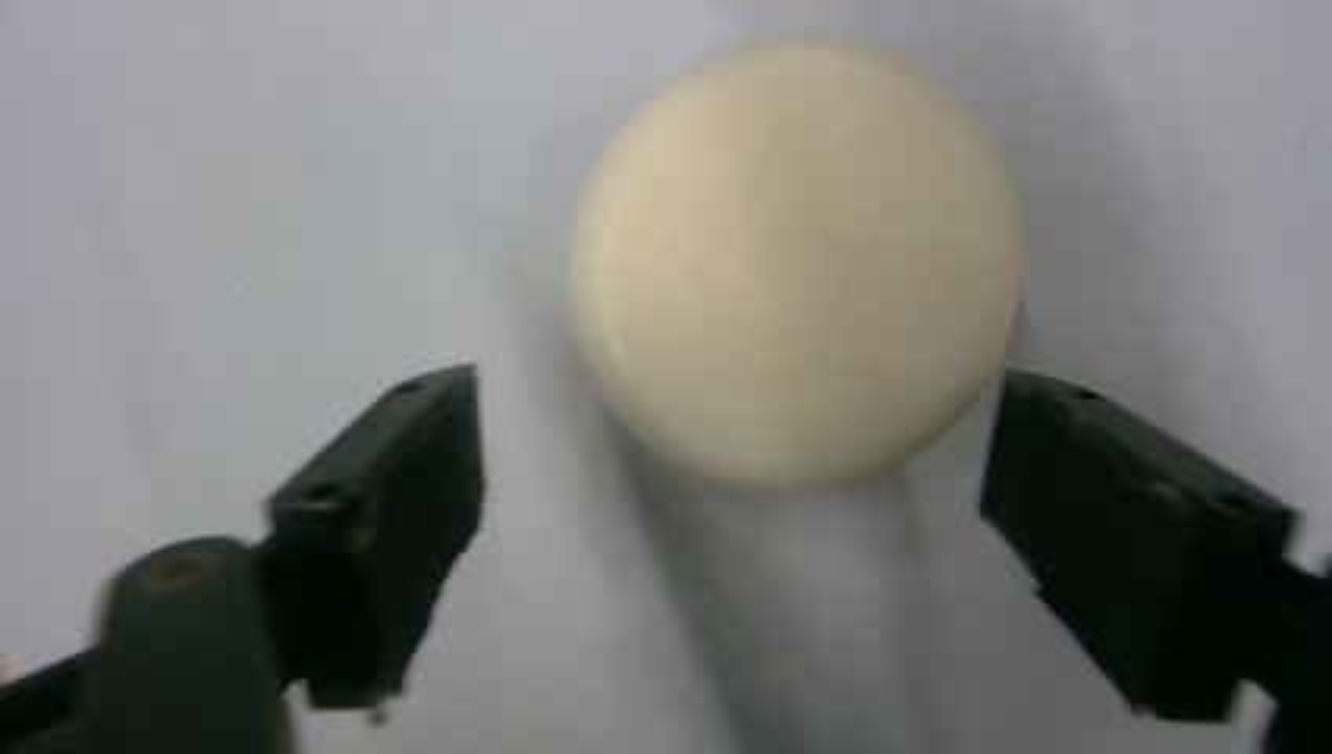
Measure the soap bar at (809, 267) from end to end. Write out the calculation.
Actual span ≈ 6.2 cm
Opposite edges: (576, 267), (1022, 267)
Span in the image = 1022 − 576 = 446 px
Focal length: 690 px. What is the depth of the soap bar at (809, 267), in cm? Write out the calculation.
Distance from the camera = focal length × actual span / span in the image = 690 × 6.2 / 446 = 9.6 cm
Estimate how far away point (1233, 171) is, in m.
0.125
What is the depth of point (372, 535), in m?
0.064
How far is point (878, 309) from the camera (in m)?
0.092
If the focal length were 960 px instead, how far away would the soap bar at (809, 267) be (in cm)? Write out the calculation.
Distance from the camera = focal length × actual span / span in the image = 960 × 6.2 / 446 = 13.3 cm
